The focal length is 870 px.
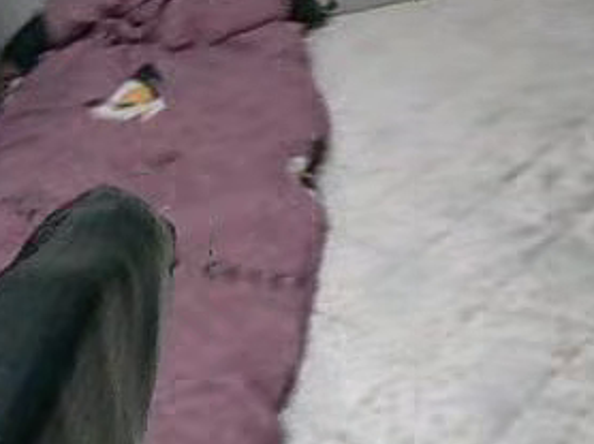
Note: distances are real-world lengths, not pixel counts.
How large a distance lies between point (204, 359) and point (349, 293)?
0.145m

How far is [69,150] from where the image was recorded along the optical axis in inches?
40.24

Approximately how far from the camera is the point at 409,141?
94.1cm

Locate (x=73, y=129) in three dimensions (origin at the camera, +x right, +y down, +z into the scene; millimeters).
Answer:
(-269, -113, 1064)

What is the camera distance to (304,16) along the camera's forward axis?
126.5 centimetres

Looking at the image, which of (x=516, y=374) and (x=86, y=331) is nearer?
(x=86, y=331)

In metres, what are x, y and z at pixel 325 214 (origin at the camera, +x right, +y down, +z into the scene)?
(0.030, -0.008, 0.857)

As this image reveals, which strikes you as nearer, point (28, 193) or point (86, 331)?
point (86, 331)

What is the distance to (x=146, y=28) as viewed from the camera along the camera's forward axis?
1.252 metres

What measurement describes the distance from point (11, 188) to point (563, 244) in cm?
60.4

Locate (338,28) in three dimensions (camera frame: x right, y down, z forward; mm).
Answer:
(63, -287, 1274)

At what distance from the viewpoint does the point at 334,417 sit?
0.630 m

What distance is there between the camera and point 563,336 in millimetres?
637

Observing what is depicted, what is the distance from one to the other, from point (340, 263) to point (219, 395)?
202mm

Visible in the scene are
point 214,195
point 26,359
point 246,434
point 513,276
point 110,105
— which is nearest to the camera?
point 26,359

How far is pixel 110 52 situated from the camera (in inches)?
48.28

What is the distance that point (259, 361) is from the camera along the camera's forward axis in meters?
0.665

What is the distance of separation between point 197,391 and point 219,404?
0.085 ft

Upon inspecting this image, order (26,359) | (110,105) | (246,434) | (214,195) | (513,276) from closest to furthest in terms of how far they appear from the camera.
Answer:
(26,359) → (246,434) → (513,276) → (214,195) → (110,105)

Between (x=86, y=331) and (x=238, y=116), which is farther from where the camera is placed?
(x=238, y=116)

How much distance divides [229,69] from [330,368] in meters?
0.552

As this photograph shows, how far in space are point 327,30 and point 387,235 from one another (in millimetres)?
561

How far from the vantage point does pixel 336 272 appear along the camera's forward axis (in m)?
0.775
